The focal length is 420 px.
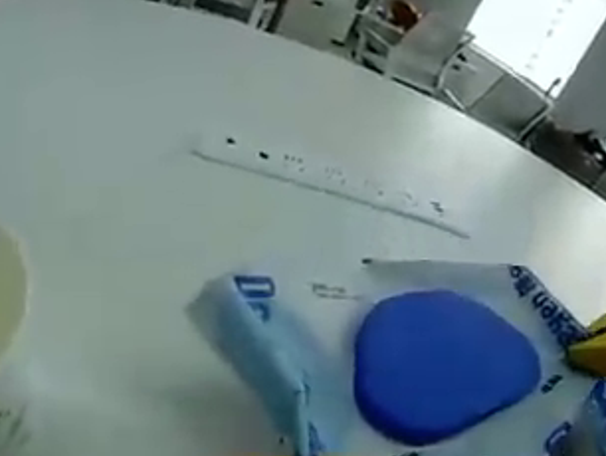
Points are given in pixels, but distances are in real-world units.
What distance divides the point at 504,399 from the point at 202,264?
12.7 centimetres

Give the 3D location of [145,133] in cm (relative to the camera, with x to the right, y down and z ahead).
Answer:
(-9.1, -5.5, 22.5)

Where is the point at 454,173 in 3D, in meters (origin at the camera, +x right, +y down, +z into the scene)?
(0.147, -0.055, 0.387)

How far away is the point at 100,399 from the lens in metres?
0.10

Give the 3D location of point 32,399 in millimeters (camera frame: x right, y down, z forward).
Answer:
(-77, 47, 93)

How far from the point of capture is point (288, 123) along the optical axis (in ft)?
1.03

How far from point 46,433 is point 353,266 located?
0.14 meters

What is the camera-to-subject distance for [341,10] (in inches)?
105.82

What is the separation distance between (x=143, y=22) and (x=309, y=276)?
1.333 ft

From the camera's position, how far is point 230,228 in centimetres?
18.8

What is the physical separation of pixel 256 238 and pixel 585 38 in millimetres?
3465

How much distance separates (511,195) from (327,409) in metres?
0.40

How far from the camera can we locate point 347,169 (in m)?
0.29

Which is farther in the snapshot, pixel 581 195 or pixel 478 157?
pixel 581 195

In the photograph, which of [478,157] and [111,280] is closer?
[111,280]

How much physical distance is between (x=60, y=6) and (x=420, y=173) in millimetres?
451

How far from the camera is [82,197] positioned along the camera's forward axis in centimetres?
16.5

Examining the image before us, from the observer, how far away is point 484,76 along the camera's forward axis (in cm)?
266.4

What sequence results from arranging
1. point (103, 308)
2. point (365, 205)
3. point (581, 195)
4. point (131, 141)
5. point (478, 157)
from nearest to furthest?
point (103, 308) → point (131, 141) → point (365, 205) → point (478, 157) → point (581, 195)

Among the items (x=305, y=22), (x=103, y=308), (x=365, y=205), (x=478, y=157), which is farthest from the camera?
(x=305, y=22)

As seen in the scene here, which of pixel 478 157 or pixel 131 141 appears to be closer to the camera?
pixel 131 141

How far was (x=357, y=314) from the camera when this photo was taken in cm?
15.8

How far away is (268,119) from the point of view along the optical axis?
305 mm
